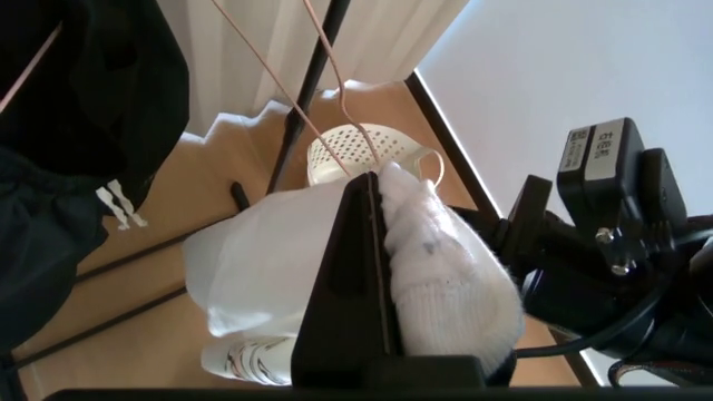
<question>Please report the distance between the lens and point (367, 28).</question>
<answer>49.3 inches.</answer>
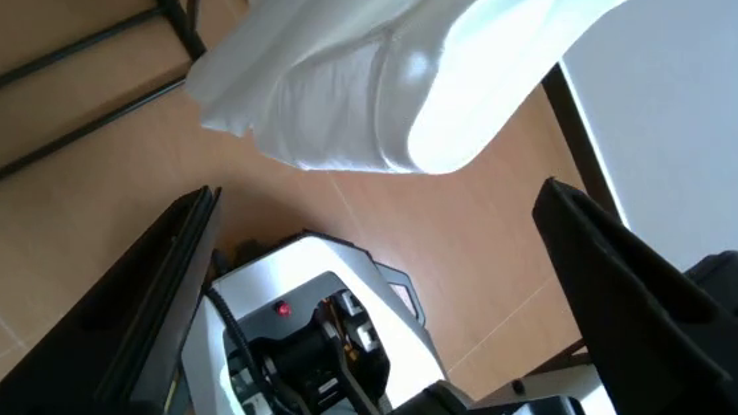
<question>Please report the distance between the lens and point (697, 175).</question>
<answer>49.4 inches.</answer>
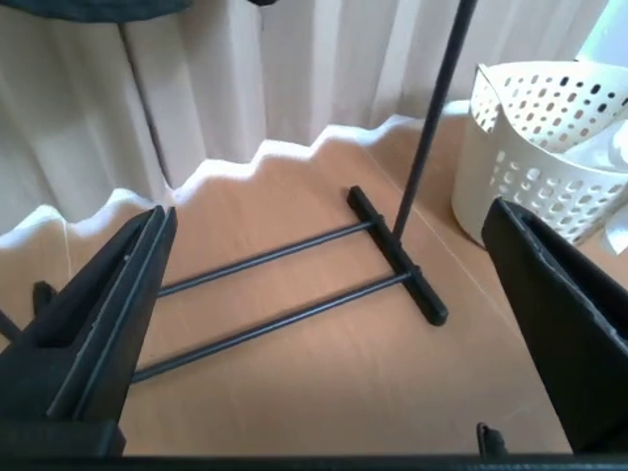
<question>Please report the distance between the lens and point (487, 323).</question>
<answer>36.1 inches.</answer>
